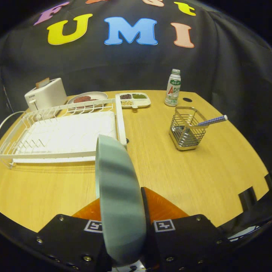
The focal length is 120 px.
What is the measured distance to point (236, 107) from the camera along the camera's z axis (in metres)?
0.71

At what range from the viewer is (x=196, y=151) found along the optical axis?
33.3cm

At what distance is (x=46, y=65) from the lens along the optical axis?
1.741ft

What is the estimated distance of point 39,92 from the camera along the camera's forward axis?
0.35 meters

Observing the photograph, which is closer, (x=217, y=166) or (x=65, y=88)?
(x=217, y=166)

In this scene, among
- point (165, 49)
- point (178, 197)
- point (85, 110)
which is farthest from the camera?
point (165, 49)

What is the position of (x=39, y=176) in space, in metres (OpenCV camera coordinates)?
(-0.271, 0.126, 0.250)

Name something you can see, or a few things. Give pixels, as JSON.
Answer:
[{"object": "pale grey-green round plate", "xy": [118, 200]}, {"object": "white wire dish rack", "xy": [62, 132]}, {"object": "small steel wire basket", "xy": [187, 132]}]

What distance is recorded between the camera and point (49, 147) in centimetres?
32.1

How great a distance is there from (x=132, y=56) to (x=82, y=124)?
639 mm

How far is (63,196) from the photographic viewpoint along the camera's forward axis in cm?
21.4

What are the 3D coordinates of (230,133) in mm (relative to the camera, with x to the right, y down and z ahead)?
(397, -17, 411)

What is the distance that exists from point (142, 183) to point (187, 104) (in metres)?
0.55

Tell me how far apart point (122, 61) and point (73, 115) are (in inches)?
21.30

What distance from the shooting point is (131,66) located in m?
0.72

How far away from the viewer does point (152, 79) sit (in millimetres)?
810

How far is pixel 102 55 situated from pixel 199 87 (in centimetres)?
81.7

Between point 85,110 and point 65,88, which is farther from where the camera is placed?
point 65,88
